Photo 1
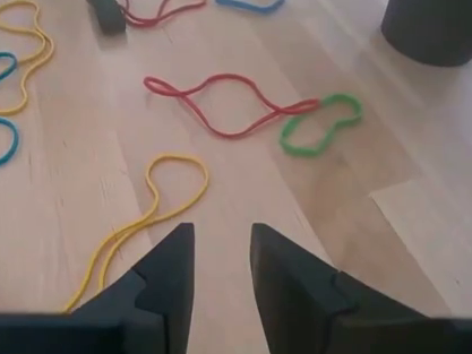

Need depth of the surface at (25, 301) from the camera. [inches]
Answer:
6.8
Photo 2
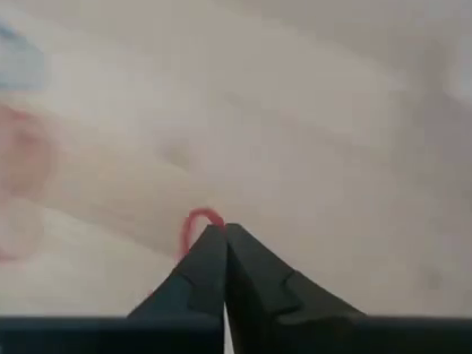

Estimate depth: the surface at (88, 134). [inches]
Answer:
7.4
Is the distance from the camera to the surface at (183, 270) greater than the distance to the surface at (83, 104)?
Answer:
no
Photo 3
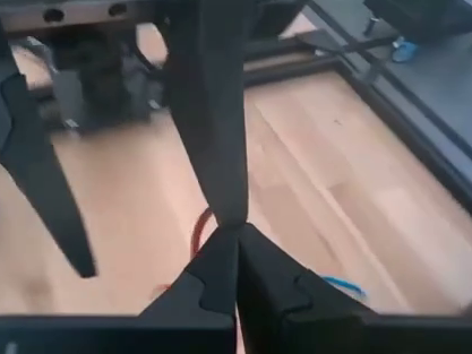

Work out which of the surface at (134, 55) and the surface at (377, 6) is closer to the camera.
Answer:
surface at (134, 55)
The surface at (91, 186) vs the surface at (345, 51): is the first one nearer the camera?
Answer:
yes
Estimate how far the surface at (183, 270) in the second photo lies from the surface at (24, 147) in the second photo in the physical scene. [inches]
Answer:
6.0
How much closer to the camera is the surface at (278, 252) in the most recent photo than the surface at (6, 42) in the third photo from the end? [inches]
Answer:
7.6
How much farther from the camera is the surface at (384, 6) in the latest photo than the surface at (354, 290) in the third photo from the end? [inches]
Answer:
87.2
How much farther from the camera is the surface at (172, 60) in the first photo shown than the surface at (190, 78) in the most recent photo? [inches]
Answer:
6.9
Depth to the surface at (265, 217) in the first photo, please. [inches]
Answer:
8.8
